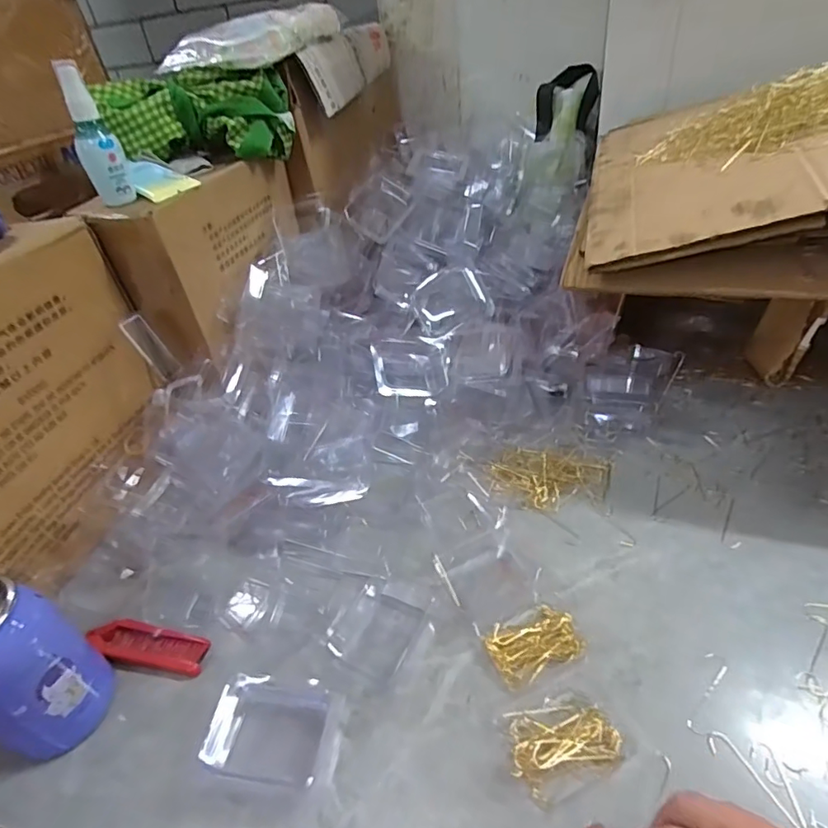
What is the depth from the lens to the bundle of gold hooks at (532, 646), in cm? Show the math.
Edges: (492, 664), (573, 622)
Real size across the line of sight ≈ 6.9 cm
Size in the image = √((573 − 492)² + (664 − 622)²) = 91 px
Focal length ≈ 520 px
Depth = focal length × real size ÷ size in the image = 520 × 6.9 ÷ 91 = 39.4 cm
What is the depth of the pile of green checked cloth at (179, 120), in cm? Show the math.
Edges: (100, 115), (291, 111)
Real size across the line of sight ≈ 22.4 cm
Size in the image = √((291 − 100)² + (115 − 111)²) = 191 px
Depth = focal length × real size ÷ size in the image = 520 × 22.4 ÷ 191 = 61.0 cm
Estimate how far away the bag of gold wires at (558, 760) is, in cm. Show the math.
Edges: (509, 754), (623, 754)
Real size across the line of sight ≈ 7.4 cm
Size in the image = 623 − 509 = 114 px
Depth = focal length × real size ÷ size in the image = 520 × 7.4 ÷ 114 = 33.8 cm
